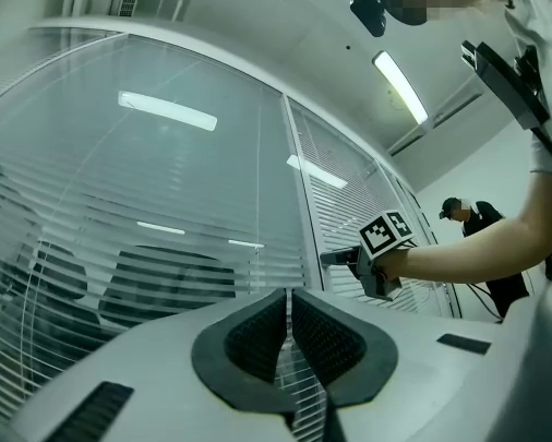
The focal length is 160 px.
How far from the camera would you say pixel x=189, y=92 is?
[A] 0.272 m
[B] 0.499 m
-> B
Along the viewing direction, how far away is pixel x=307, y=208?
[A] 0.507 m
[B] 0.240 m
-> A
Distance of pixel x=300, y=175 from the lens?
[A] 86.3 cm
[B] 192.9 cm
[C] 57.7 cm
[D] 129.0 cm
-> C
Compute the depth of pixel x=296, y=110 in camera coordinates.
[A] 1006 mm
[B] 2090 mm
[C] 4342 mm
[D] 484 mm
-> A
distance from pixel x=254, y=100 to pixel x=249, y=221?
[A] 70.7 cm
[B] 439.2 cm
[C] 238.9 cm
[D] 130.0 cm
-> A
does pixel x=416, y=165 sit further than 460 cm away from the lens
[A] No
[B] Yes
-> A
